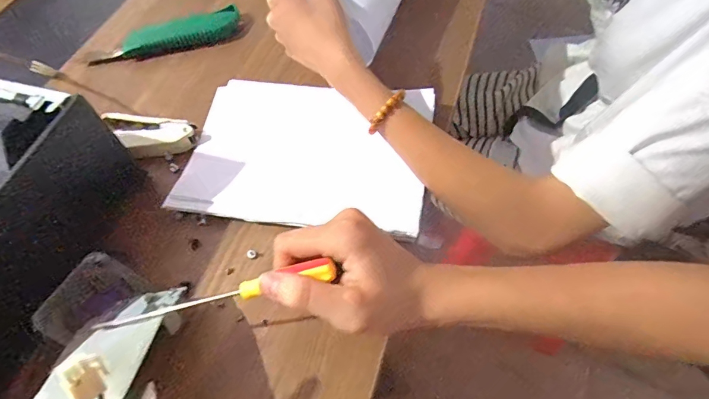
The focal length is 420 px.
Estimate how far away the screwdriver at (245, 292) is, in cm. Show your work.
Opposite edges: (93, 325), (339, 273)
Actual span across the view ≈ 15.7 cm
Span in the image = √((339 - 93)² + (325 - 273)²) = 251 px
Depth = focal length × actual span / span in the image = 420 × 15.7 / 251 = 26.3 cm
